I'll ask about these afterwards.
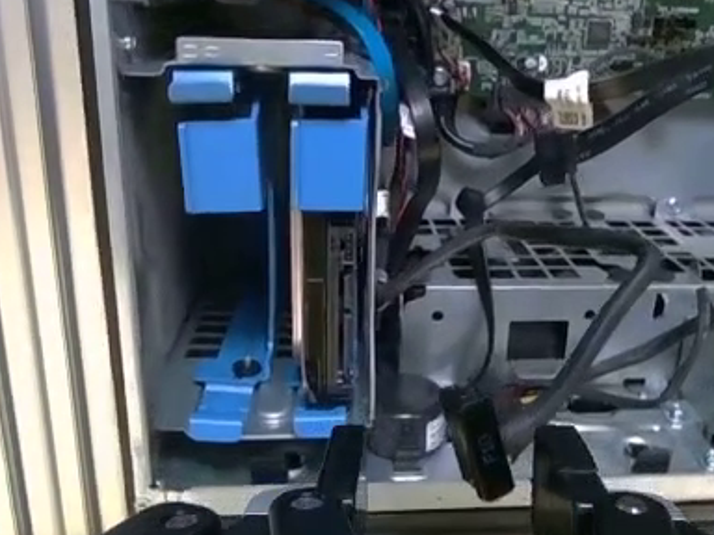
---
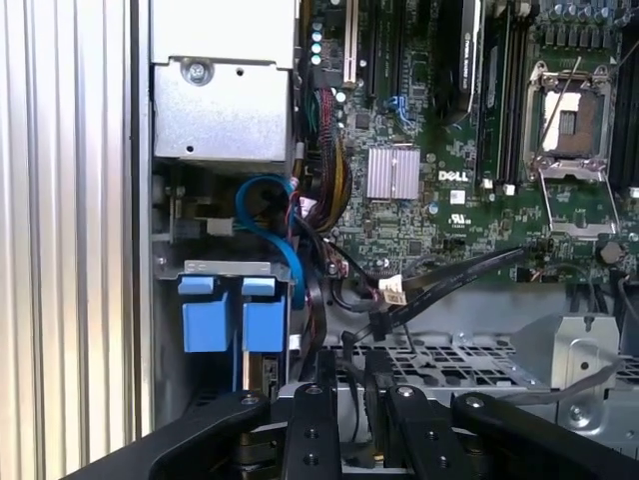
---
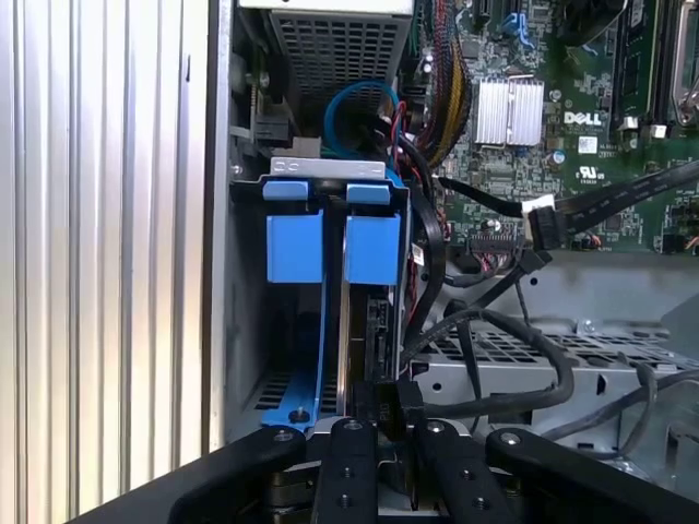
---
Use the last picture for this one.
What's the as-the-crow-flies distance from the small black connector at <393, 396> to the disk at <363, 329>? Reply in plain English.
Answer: My estimate is 3.4 centimetres.
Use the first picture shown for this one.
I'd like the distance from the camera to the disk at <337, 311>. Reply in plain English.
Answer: Around 22.8 centimetres.
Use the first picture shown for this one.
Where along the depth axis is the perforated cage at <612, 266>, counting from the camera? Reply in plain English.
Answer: Maybe 30.4 centimetres.
